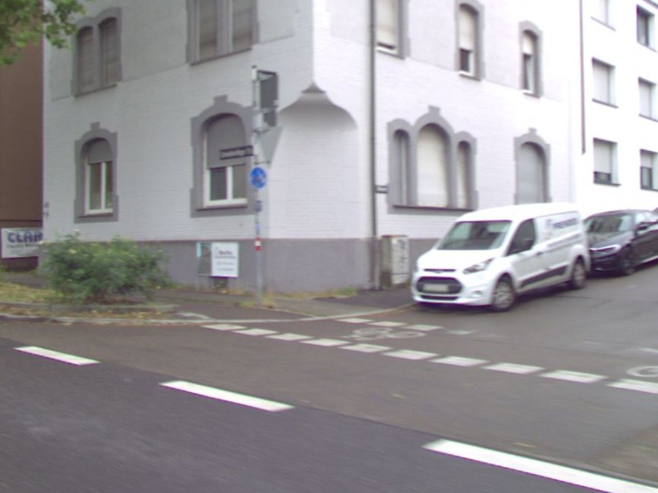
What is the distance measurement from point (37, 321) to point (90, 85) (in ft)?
39.6

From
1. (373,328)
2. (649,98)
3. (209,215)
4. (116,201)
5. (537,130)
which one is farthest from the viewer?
(649,98)

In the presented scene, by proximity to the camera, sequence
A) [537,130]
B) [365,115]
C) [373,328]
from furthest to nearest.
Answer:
1. [537,130]
2. [365,115]
3. [373,328]

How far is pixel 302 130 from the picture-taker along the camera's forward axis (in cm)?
1643

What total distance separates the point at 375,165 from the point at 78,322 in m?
7.67

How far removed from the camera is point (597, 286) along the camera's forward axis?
638 inches

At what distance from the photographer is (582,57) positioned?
2443cm

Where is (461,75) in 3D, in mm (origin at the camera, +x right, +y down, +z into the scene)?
(3529, -4384, 19645)

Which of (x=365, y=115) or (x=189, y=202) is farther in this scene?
(x=189, y=202)

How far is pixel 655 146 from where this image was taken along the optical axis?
1156 inches

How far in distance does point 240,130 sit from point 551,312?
8116mm

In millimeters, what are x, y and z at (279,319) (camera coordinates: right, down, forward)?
(-821, 1187, 12805)

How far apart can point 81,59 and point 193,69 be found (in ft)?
18.9

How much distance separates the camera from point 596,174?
26.0 metres

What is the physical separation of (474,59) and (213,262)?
899 centimetres

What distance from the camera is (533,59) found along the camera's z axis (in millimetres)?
22827

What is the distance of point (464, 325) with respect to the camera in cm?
1254

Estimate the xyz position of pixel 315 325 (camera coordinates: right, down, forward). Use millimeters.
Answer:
(-214, 1236, 12335)

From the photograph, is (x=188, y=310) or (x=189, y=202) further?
(x=189, y=202)

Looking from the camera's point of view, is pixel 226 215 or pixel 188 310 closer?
pixel 188 310

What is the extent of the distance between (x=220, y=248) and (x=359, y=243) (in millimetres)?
3260

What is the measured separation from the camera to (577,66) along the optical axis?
79.7 ft

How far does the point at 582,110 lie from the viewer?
2441cm
